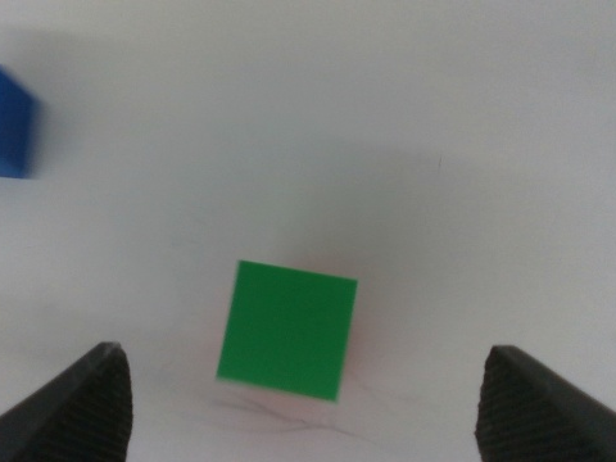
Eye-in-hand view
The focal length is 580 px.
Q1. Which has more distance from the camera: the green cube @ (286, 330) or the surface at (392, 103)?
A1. The surface at (392, 103) is further away.

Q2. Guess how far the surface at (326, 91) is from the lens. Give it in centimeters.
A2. Approximately 36.6 centimeters.

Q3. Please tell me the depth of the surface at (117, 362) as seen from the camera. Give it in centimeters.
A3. About 10.7 centimeters.

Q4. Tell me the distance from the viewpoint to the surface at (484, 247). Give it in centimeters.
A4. Approximately 35.4 centimeters.

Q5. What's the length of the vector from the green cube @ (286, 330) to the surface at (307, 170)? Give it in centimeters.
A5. Somewhere around 14.2 centimeters.

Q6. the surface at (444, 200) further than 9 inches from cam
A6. Yes.

